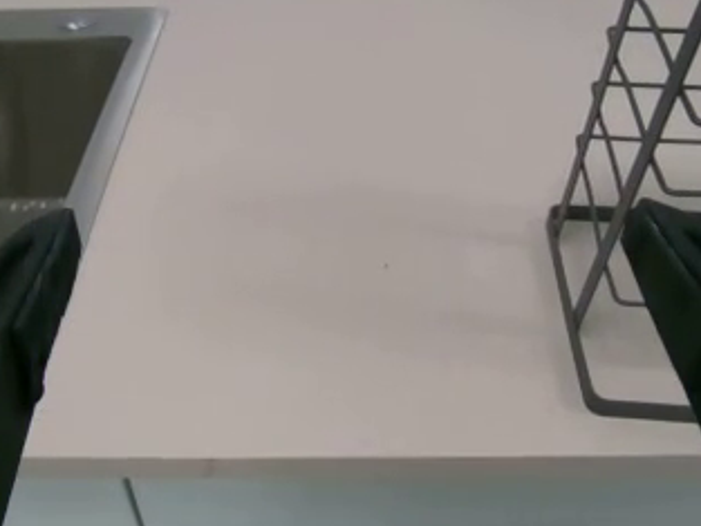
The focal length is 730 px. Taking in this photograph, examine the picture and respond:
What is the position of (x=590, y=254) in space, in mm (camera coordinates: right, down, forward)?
(140, -5, 440)

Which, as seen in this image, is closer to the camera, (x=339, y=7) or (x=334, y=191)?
(x=334, y=191)

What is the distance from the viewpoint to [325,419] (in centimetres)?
34.8

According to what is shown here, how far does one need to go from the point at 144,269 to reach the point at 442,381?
0.594 ft

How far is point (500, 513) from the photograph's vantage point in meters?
0.397

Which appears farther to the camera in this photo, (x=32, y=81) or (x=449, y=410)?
(x=32, y=81)

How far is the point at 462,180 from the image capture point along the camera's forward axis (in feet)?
1.625

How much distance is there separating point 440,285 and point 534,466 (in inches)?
4.62

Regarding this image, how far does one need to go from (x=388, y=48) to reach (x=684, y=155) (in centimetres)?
25.4

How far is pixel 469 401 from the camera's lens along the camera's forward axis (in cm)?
36.0

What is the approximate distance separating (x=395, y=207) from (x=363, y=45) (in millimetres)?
227

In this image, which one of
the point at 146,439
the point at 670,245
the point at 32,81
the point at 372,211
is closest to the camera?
the point at 670,245

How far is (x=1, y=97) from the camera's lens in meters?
0.652

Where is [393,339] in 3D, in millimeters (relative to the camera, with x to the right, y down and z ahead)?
(21, 40, 389)

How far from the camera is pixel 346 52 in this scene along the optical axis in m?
0.631

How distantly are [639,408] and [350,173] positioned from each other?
23.7cm

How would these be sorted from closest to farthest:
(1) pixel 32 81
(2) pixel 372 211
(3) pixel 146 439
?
1. (3) pixel 146 439
2. (2) pixel 372 211
3. (1) pixel 32 81

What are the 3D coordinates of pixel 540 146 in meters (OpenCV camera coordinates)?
(0.133, -0.082, 0.529)

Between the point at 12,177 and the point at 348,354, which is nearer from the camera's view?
the point at 348,354

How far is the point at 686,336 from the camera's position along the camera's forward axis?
0.381 feet

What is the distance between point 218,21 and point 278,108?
6.61 inches

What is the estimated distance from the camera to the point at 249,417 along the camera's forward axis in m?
0.346

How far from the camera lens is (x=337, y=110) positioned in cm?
55.7
